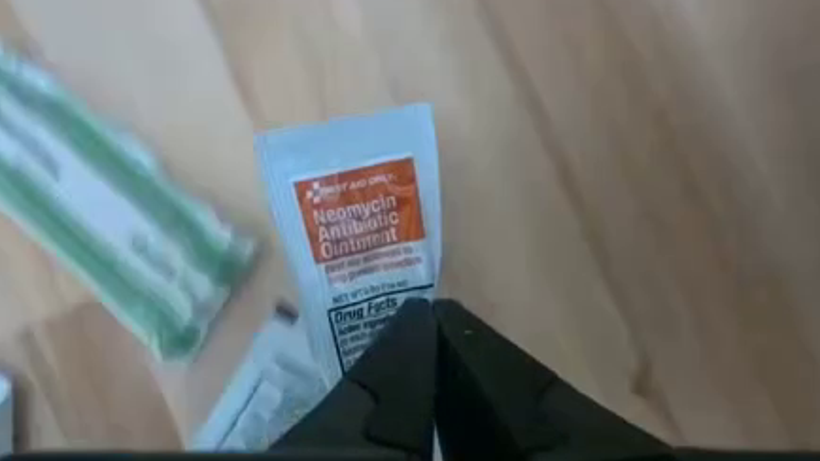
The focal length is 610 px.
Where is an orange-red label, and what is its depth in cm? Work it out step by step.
Pixel: (359, 203)
Edges: (304, 223), (419, 197)
Span in pixels = √((419 - 304)² + (223 - 197)²) = 118 px
Actual span ≈ 2.3 cm
Distance = focal length · actual span / span in pixels = 610 · 2.3 / 118 = 11.9 cm
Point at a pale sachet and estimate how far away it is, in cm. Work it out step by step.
Pixel: (61, 170)
Edges: (43, 244), (133, 138)
Span in pixels = √((133 - 43)² + (244 - 138)²) = 139 px
Actual span ≈ 3.3 cm
Distance = focal length · actual span / span in pixels = 610 · 3.3 / 139 = 14.5 cm
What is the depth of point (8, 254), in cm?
14.5
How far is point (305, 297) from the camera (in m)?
0.125
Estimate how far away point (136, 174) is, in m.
0.137
